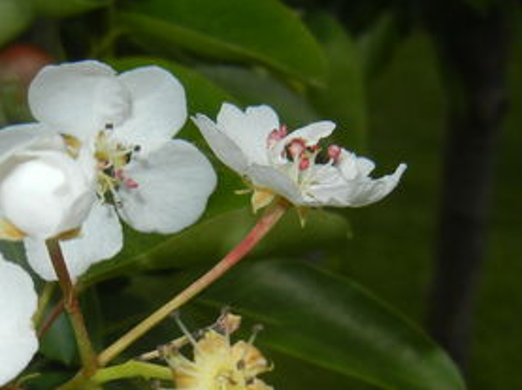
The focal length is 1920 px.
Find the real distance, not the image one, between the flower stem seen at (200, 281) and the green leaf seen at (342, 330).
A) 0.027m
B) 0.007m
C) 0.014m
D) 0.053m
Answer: D
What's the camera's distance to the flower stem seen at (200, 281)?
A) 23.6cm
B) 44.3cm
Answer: A
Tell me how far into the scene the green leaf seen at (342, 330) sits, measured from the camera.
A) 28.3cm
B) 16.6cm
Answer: A
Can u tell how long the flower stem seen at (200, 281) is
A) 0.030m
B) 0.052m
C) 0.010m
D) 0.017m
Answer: A
